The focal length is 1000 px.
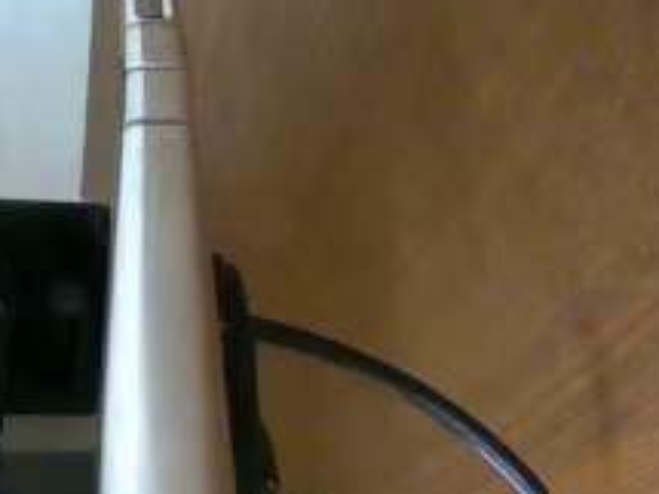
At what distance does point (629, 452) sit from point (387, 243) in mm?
143

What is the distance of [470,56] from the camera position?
358mm

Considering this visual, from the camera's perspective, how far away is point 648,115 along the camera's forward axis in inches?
11.79

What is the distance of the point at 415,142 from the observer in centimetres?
40.9

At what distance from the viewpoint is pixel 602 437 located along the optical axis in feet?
1.226

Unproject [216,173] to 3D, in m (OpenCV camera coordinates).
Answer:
(-0.072, -0.046, 0.615)

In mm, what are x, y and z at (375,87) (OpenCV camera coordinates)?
(17, -66, 419)

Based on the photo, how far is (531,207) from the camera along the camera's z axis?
0.360m

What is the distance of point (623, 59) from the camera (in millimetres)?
299

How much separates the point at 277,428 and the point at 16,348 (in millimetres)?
493

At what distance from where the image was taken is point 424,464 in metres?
0.504

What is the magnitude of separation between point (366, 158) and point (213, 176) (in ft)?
0.637

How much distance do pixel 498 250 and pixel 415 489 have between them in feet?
0.611

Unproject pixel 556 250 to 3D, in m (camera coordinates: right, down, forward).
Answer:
(0.076, 0.001, 0.357)

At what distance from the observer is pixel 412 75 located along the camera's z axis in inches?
15.50

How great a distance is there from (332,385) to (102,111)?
340 millimetres

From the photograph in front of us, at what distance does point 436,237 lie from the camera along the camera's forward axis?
0.422 m
